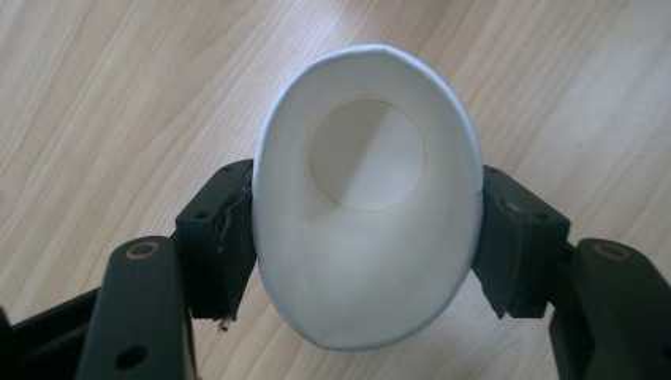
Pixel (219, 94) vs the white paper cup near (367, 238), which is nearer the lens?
white paper cup near (367, 238)
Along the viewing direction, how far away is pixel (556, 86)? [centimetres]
17.4
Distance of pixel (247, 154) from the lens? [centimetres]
19.1
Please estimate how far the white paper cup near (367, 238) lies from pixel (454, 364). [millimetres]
106
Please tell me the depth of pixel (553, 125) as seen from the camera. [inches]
6.9
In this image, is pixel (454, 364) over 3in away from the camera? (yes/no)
Yes.
